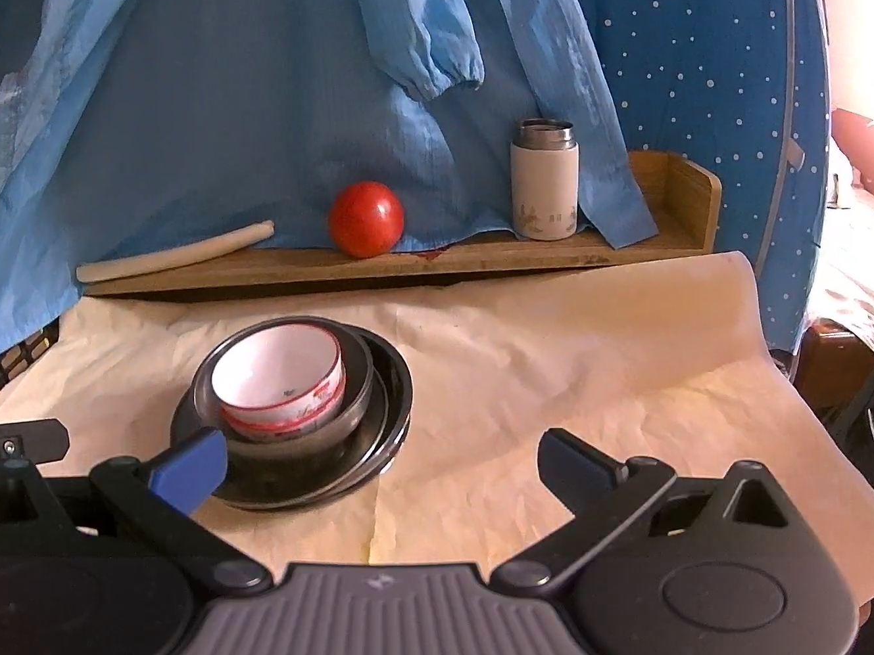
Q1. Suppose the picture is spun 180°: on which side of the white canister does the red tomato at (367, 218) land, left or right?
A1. right

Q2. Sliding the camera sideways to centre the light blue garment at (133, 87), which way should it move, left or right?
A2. left

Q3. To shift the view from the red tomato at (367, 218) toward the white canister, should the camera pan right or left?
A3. right

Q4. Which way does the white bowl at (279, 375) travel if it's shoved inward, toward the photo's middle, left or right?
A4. right

